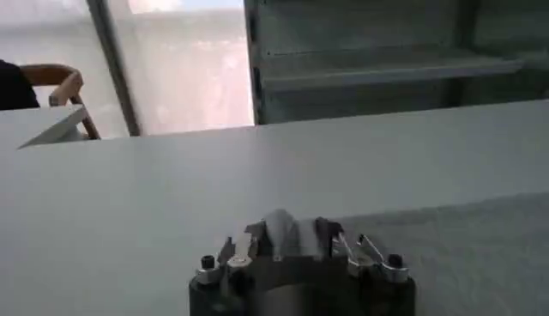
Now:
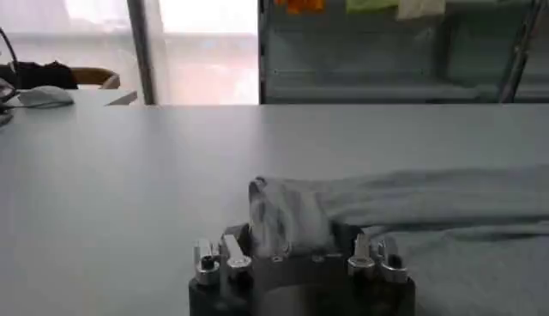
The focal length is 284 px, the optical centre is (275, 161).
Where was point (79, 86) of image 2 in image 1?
[34, 88]
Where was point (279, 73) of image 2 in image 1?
[274, 55]
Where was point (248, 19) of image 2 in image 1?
out of view
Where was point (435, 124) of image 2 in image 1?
out of view
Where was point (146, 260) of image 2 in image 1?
out of view
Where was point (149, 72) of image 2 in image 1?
[119, 63]
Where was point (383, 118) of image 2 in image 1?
[467, 144]
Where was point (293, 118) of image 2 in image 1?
[326, 156]
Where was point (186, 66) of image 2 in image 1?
[162, 52]
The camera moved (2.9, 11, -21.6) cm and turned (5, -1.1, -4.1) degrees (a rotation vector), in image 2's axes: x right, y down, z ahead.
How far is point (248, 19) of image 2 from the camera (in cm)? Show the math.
Same point in image 1: out of view, so can't triangulate
Depth ≈ 155.1 cm
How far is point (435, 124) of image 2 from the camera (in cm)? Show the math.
Same point in image 1: out of view, so can't triangulate
Depth ≈ 51.6 cm
